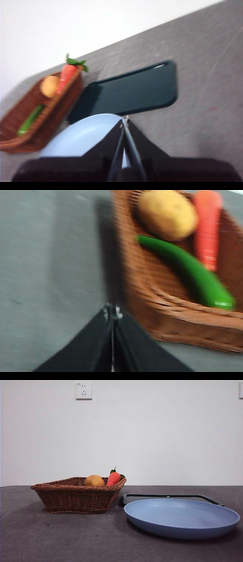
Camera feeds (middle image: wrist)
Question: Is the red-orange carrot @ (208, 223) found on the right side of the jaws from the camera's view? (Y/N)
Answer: Y

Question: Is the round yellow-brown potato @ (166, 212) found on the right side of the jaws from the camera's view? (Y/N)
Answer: Y

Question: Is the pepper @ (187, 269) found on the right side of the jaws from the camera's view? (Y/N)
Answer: Y

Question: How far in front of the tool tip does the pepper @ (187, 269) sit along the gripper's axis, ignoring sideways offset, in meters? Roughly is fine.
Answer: 0.24 m

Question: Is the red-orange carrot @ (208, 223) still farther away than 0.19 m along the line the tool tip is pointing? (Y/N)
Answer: Y

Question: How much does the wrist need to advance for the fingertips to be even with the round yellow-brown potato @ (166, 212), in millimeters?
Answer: 315 mm

